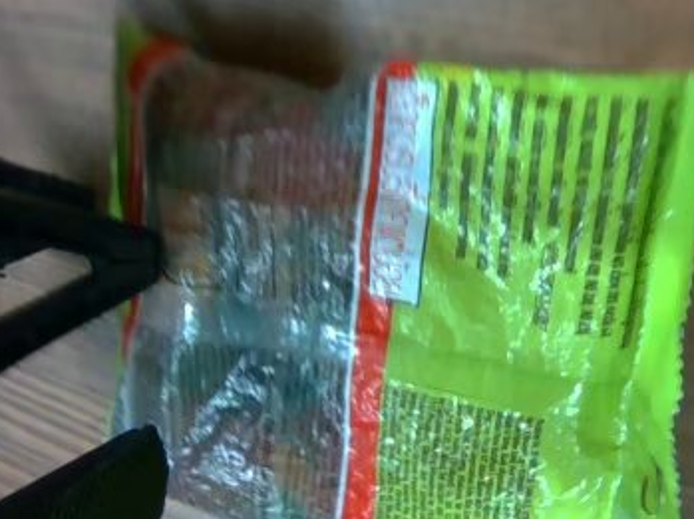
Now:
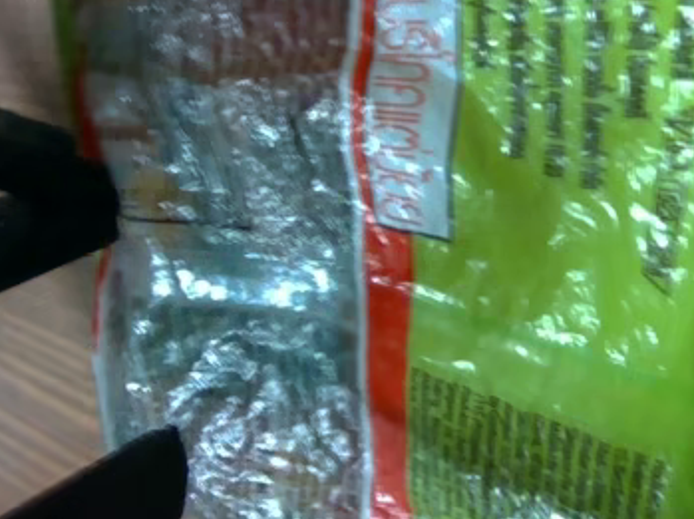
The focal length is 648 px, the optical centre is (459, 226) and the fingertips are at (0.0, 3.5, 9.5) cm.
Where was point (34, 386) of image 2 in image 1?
[29, 433]
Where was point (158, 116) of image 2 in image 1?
[219, 220]
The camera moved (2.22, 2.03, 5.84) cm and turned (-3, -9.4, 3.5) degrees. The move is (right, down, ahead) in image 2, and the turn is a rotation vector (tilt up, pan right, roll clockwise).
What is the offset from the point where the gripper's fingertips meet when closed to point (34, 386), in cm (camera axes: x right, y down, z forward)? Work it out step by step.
Match in image 1: (29, 433)
Lens distortion: small
With the camera's turn undone = (29, 433) rotated by (3, 9.4, -3.5) degrees = (184, 401)
Parallax in x = 184 − 34 = 150 px
Pixels from centre = 184 − 459 = -275 px
Depth = (focal length × move right − pixels from centre × move ahead) / parallax = (648 × 2.22 − (-275) × 5.84) / 150 = (1438.56 − (-1606)) / 150 = 3044.56 / 150 = 20.3 cm
Right of the camera ≈ -13.5 cm
Down from the camera ≈ 5.1 cm
From the fingertips = (right, down, depth) − fingertips = (-13.5, 5.1, 20.3) − (0.0, 3.5, 9.5) = (-13.5, 1.6, 10.8) cm
Would closing now pinch that exact spot? no
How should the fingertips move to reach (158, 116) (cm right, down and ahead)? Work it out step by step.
Match in image 1: (219, 220)
Lens distortion: small
With the camera's turn undone = (219, 220) rotated by (3, 9.4, -3.5) degrees = (333, 198)
Parallax in x = 333 − 158 = 175 px
Pixels from centre = 333 − 459 = -126 px
Depth = (focal length × move right − pixels from centre × move ahead) / parallax = (648 × 2.22 − (-126) × 5.84) / 175 = (1438.56 − (-735.84)) / 175 = 2174.4 / 175 = 12.4 cm
Right of the camera = (x − centre x) × depth / focal length = (158 − 459) × 12.4 / 648 = -5.8 cm
Down from the camera = (y − centre y) × depth / focal length = (116 − 226) × 12.4 / 648 = -2.1 cm
From the fingertips = (right, down, depth) − fingertips = (-5.8, -2.1, 12.4) − (0.0, 3.5, 9.5) = (-5.8, -5.6, 2.9) cm
Would closing now pinch that exact spot? no
